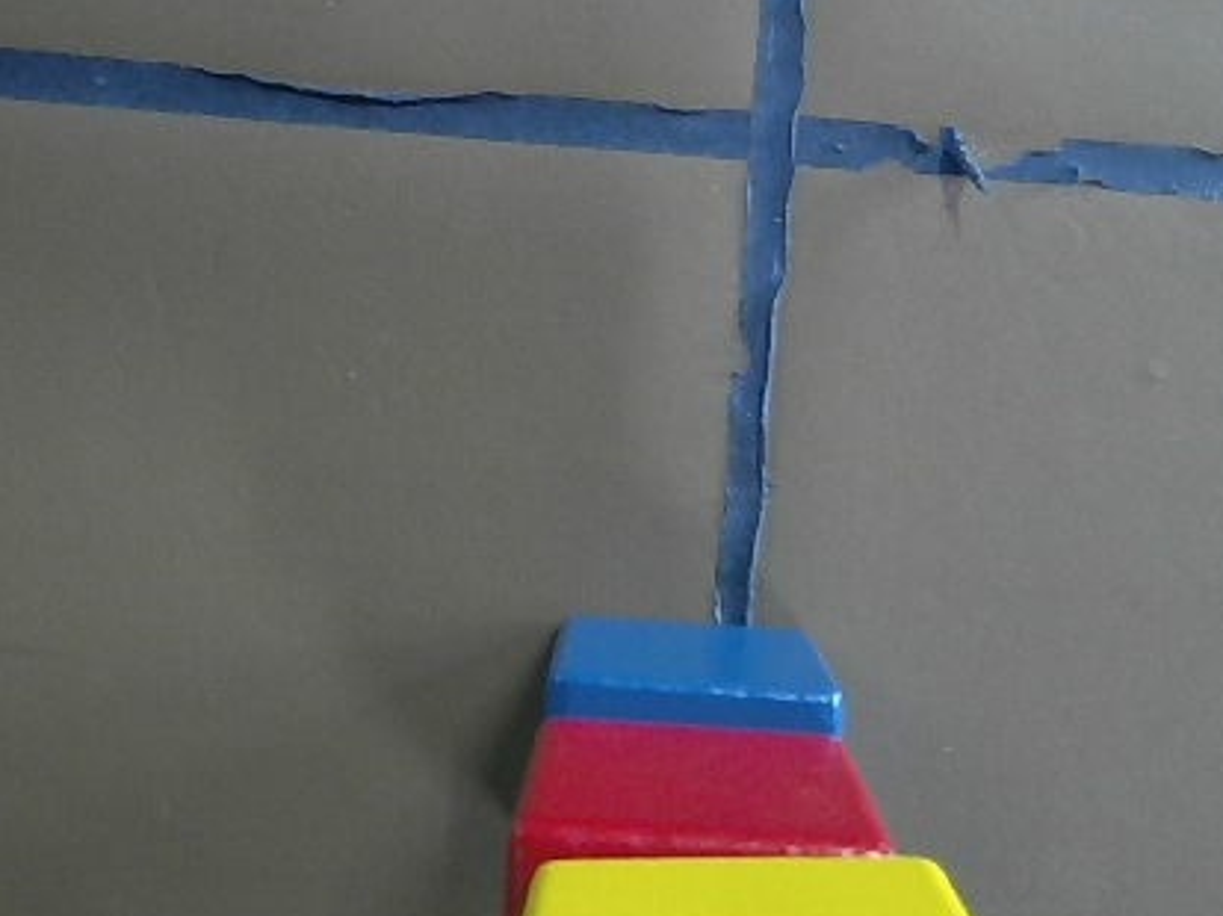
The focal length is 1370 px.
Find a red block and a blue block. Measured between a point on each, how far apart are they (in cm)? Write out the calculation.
Red block: pixel (615, 787), depth ≈ 19.7 cm
Blue block: pixel (624, 669), depth ≈ 23.6 cm
Gap in the image plane ≈ 0.7 cm
Depth gap = 23.6 - 19.7 = 3.9 cm
Distance = sqrt(gap in the image plane^2 + depth gap^2) = sqrt(0.7^2 + 3.9^2) = 4.0 cm
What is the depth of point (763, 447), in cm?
27.8
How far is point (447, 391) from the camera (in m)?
0.28
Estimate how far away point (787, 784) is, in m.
0.20
